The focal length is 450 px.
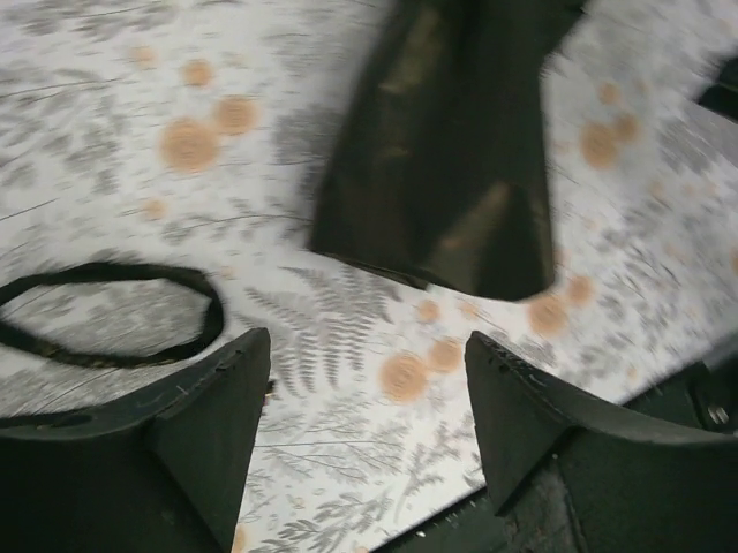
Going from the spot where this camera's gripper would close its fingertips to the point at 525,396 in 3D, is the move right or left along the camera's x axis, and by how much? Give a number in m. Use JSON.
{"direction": "right", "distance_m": 0.033}

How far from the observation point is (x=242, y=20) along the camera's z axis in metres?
0.34

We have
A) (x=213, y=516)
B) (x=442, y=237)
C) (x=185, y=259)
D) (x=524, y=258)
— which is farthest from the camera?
(x=185, y=259)

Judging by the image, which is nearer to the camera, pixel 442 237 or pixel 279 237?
pixel 442 237

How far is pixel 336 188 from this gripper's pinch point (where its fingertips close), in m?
0.17

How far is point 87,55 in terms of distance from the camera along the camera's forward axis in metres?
0.30

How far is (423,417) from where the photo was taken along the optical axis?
0.36m

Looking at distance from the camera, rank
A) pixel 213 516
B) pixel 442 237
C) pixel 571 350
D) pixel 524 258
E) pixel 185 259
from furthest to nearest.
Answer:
1. pixel 571 350
2. pixel 185 259
3. pixel 442 237
4. pixel 524 258
5. pixel 213 516

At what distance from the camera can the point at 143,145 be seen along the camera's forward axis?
1.023 ft

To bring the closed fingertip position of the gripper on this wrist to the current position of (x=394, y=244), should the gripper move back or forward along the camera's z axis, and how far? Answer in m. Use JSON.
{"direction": "forward", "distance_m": 0.155}

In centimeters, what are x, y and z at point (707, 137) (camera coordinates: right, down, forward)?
(35.8, -15.2, 47.2)

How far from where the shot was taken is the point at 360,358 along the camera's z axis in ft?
1.15

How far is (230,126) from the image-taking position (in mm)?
330

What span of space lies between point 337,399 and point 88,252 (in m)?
0.20

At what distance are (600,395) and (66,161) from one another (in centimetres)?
47.3

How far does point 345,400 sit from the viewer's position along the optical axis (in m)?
0.35

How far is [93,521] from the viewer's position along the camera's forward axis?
0.196 feet

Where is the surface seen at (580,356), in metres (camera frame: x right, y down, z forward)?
(0.193, 0.070, 0.412)

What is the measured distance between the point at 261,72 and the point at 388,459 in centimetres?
31.5

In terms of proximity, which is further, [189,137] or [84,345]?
[189,137]

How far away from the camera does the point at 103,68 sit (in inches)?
12.07

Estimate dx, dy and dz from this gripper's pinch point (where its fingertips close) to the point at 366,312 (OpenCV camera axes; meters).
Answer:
(-0.002, 0.006, 0.205)

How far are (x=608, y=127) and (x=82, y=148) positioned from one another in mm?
450

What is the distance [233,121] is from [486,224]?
0.20 meters

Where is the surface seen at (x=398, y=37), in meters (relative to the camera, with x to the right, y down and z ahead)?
(0.018, -0.160, 0.293)

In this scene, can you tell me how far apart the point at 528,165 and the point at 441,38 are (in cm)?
10.9

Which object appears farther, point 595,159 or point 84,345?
point 595,159
